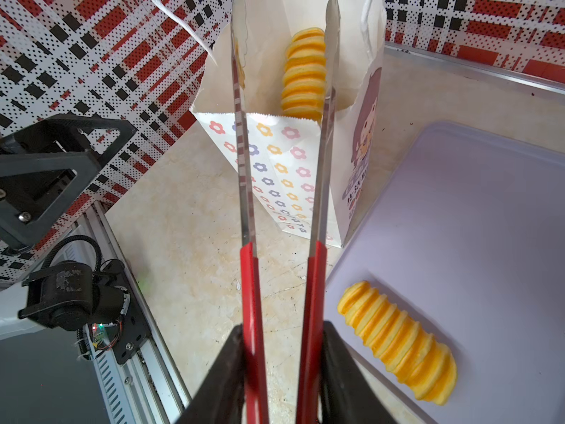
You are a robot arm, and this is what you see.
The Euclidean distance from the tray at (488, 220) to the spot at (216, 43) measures 40 cm.
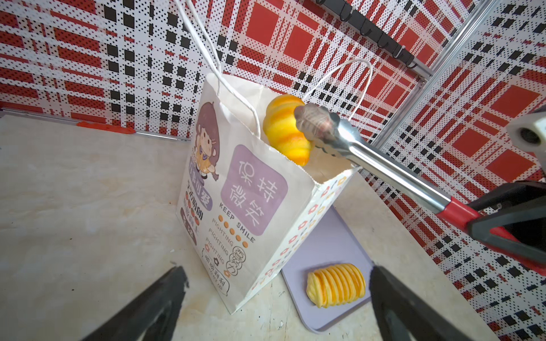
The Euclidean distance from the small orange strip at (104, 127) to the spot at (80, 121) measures 5 cm.
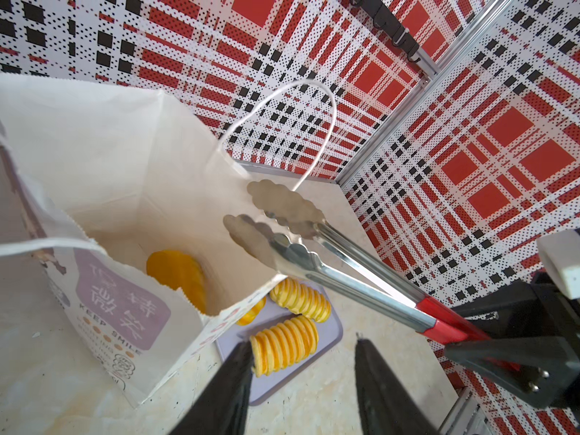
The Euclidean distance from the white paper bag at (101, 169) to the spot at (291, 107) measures 49 cm.
